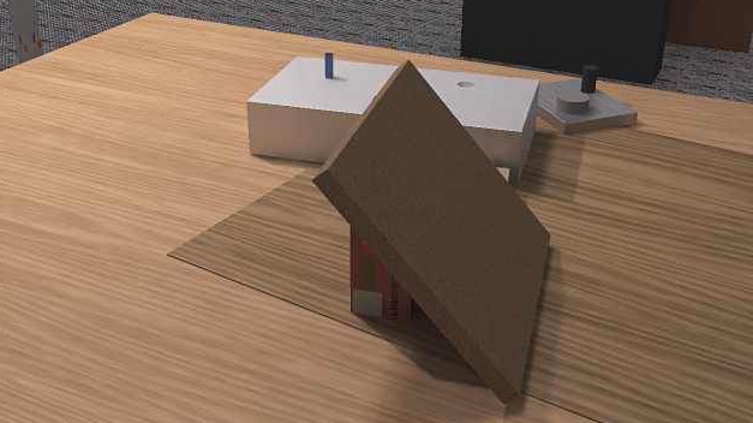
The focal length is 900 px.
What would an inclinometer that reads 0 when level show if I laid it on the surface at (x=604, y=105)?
about 0 deg
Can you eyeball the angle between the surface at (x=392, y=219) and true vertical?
about 41 deg
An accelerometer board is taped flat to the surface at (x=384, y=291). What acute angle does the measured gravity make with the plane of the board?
about 0 deg
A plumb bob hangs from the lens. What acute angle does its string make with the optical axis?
about 62 deg
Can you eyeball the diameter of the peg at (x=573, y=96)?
about 1.1 inches
